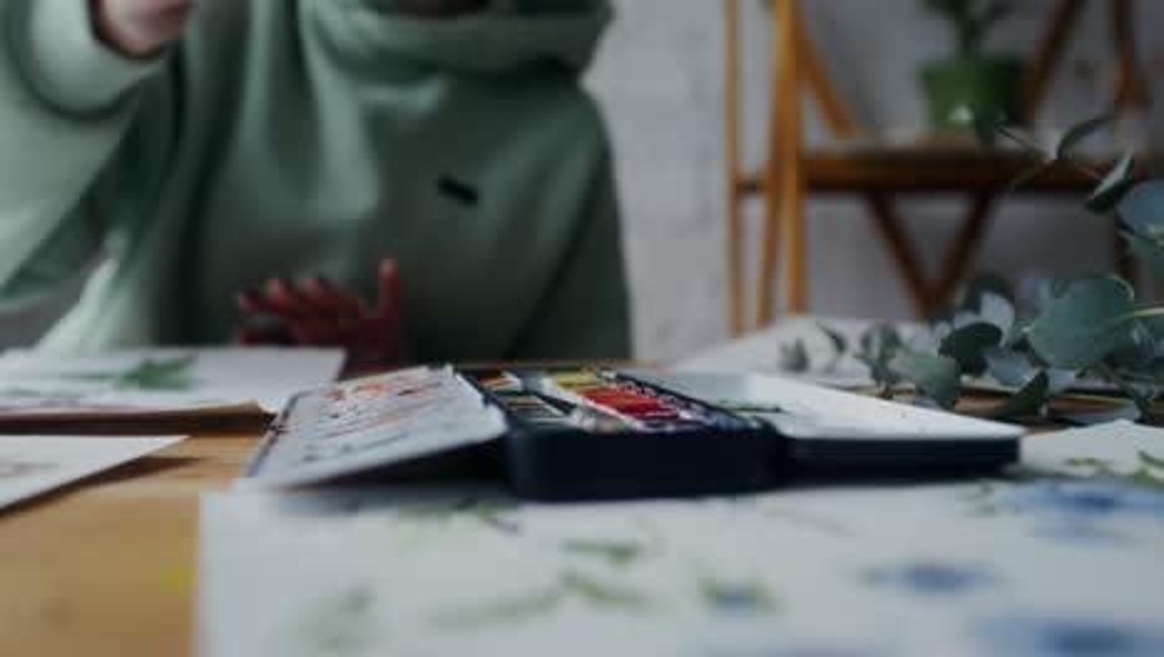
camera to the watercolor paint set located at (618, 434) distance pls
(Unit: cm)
67.0cm
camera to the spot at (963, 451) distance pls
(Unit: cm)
69.6cm
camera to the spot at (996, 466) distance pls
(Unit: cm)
69.9cm
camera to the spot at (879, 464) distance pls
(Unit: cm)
69.3cm
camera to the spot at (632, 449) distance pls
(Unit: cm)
67.1cm
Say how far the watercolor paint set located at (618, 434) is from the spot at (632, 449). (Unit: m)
0.007m
